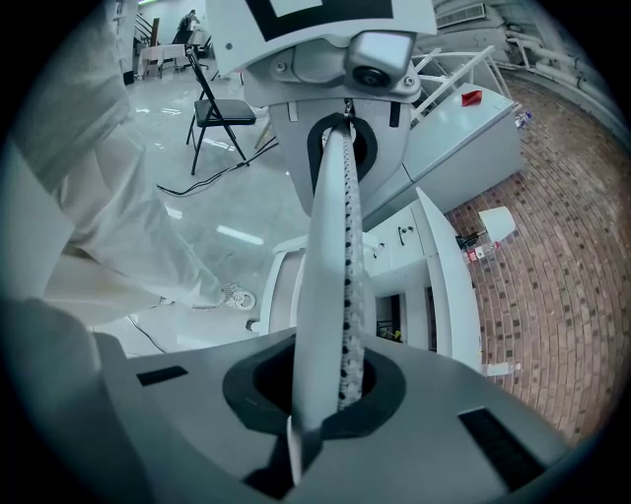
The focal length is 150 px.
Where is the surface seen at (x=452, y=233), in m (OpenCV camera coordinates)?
(0.804, -0.116, 0.712)

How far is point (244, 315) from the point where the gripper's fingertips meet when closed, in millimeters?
783

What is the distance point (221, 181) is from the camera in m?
0.908

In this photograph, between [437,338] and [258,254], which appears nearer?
[437,338]

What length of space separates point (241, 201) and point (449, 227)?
135.5 centimetres

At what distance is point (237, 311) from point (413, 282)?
1046mm

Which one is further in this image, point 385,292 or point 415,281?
point 385,292

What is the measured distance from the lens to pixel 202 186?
2.711ft

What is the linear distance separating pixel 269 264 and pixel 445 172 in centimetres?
129.0

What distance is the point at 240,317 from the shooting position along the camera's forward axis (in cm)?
70.3

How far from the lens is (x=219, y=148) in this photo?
38.88 inches

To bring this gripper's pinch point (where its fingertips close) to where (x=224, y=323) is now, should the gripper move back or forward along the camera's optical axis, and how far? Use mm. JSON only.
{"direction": "forward", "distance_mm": 546}

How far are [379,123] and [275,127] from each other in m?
0.067

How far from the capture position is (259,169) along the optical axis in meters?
1.104

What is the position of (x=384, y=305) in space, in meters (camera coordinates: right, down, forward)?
(0.599, 0.484, 1.251)

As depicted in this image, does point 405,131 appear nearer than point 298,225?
Yes

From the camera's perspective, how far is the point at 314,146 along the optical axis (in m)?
0.089

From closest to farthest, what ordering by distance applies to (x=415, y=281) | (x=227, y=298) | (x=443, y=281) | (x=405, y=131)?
(x=405, y=131), (x=443, y=281), (x=227, y=298), (x=415, y=281)

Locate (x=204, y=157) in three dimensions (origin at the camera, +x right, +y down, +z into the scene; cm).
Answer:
(-91.3, -76.3, 89.3)

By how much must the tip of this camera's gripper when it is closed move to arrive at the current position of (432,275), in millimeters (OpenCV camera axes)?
(471, 38, 409)

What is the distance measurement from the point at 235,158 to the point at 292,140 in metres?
1.366

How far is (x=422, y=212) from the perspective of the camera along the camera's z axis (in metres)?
0.624

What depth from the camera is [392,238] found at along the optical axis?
0.756m

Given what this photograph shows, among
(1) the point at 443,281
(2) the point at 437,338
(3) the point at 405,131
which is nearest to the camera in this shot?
(3) the point at 405,131

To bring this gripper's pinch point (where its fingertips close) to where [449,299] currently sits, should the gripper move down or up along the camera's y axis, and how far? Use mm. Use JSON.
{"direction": "down", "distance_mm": 103}

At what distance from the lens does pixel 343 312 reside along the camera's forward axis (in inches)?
2.12

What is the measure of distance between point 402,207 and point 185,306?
1.573 meters
